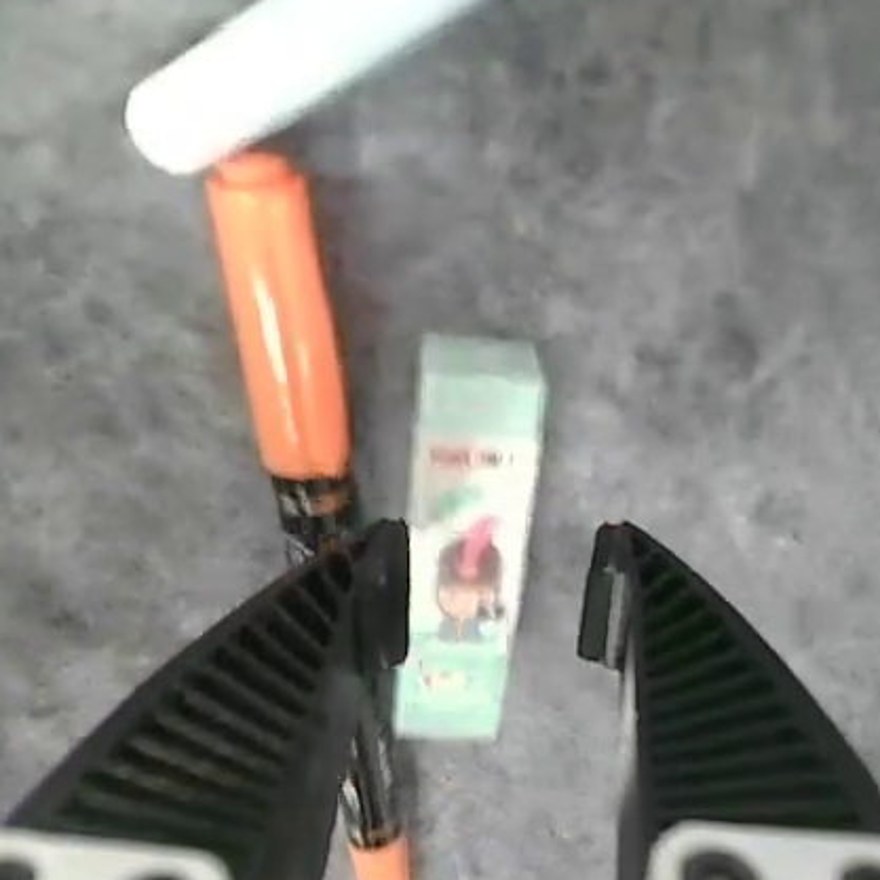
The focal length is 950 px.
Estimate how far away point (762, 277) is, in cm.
13.3
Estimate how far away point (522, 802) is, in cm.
17.5
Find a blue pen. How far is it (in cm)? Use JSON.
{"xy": [368, 7], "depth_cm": 11.3}
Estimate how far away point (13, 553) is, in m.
0.153
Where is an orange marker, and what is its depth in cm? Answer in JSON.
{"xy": [277, 338], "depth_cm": 12.6}
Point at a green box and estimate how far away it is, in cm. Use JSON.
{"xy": [477, 450], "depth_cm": 12.8}
